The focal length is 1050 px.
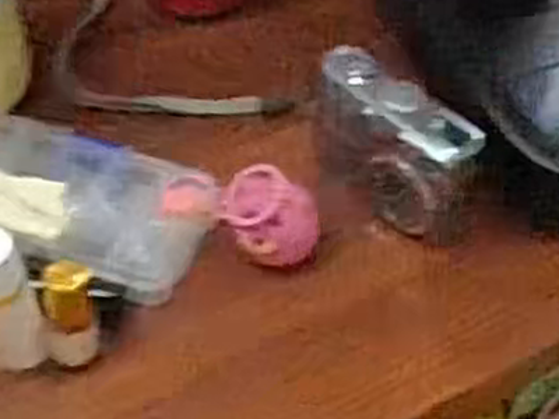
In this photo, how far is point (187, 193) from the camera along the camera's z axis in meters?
0.487

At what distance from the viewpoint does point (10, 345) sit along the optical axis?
44.7 cm

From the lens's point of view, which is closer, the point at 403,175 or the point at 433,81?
the point at 403,175

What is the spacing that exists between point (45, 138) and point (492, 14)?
0.800 feet

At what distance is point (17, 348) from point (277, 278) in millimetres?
117

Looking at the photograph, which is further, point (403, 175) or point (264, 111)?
point (264, 111)

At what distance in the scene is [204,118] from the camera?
546 millimetres

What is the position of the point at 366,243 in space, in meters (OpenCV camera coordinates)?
(0.041, 0.016, 0.490)

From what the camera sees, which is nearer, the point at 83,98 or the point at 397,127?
the point at 397,127

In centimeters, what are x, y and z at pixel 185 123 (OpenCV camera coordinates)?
(-4.7, -4.3, 54.3)

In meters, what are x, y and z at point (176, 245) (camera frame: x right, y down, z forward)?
(-0.046, 0.016, 0.482)

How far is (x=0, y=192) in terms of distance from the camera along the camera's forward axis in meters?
0.493

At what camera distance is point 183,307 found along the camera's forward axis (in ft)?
1.576

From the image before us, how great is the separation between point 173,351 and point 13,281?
3.48 inches

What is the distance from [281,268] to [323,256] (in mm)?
20

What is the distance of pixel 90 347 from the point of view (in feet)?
1.506

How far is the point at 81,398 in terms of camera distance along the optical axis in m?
0.458

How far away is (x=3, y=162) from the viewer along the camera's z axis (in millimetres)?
520

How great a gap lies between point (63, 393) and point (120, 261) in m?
0.062

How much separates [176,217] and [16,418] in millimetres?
110

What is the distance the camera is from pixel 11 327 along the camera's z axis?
1.464 feet
